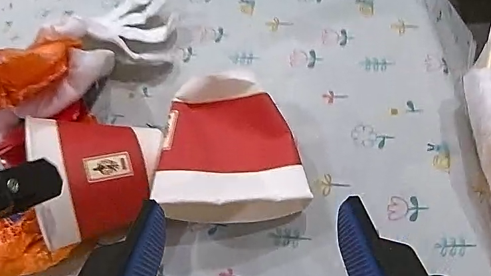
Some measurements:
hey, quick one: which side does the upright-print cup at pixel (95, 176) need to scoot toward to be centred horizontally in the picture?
right
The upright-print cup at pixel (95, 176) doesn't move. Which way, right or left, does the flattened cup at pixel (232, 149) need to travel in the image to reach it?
left
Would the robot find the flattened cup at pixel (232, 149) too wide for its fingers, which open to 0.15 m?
no
